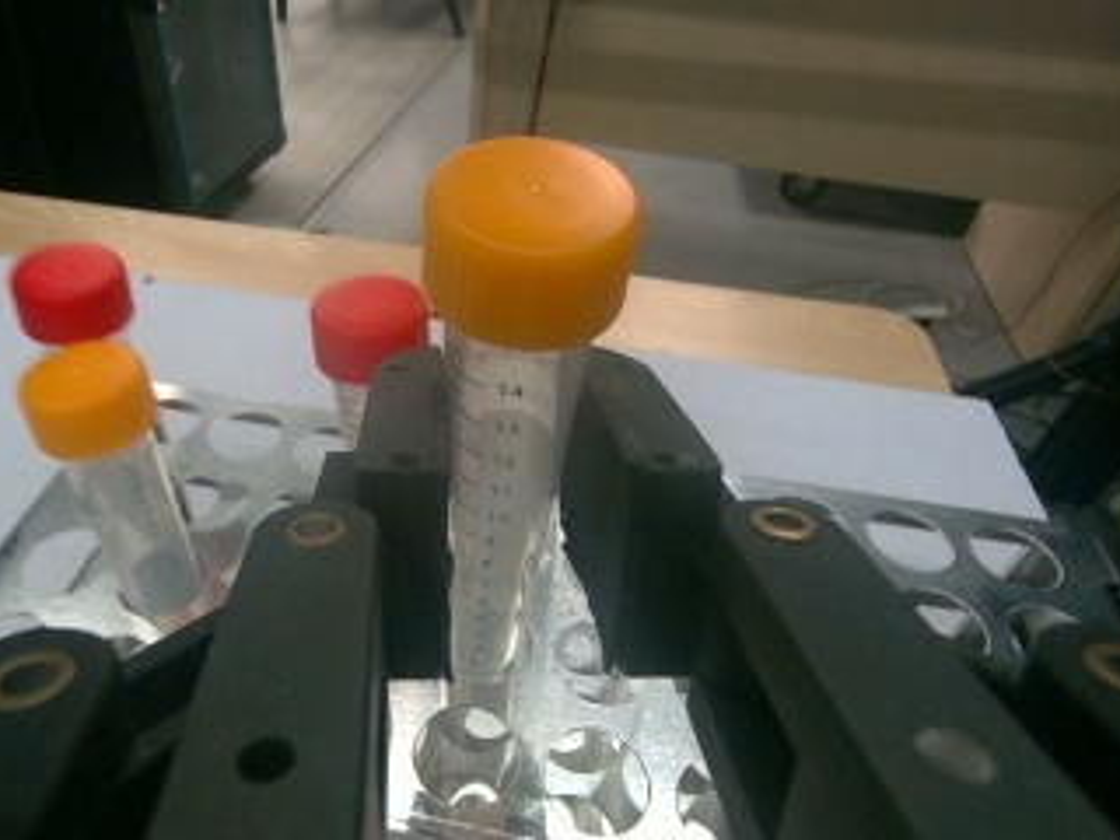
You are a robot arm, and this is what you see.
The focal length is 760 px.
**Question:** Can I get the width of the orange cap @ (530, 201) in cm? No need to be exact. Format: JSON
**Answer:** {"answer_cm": 2}

